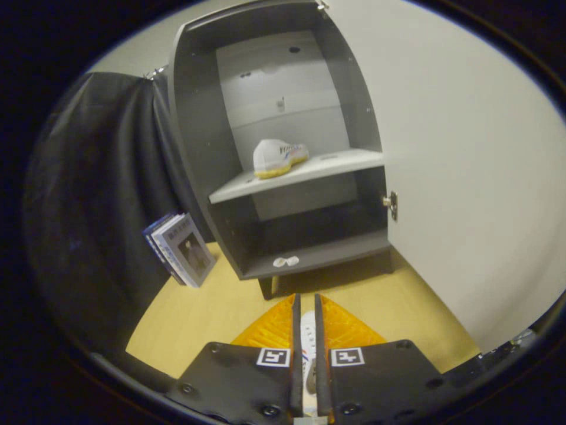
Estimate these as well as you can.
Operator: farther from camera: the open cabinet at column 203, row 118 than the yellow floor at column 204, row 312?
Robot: No
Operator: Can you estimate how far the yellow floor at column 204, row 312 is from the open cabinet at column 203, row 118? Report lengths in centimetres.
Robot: About 55.6 cm apart.
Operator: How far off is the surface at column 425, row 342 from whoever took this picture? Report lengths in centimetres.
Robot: That's 20.6 cm.
